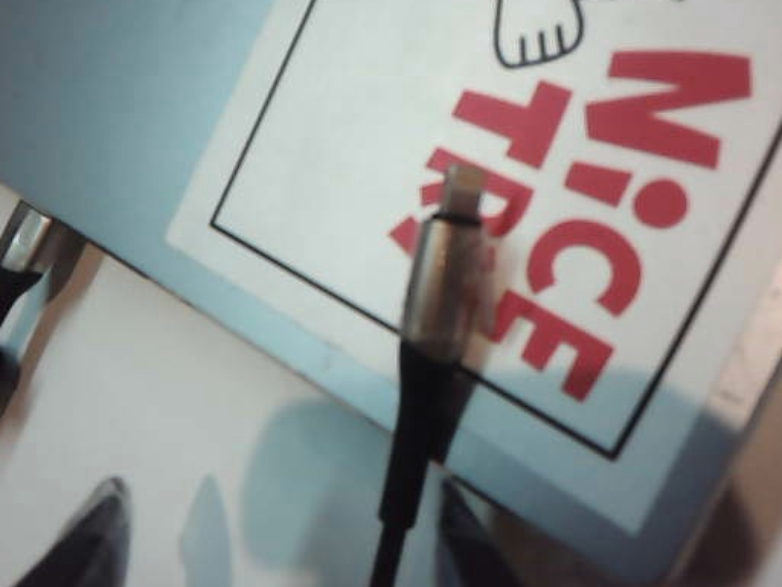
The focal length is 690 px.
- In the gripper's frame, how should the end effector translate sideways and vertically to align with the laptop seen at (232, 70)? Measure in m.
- Left 0.012 metres, up 0.044 metres.
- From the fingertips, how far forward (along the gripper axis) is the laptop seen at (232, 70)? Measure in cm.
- 6.3 centimetres.
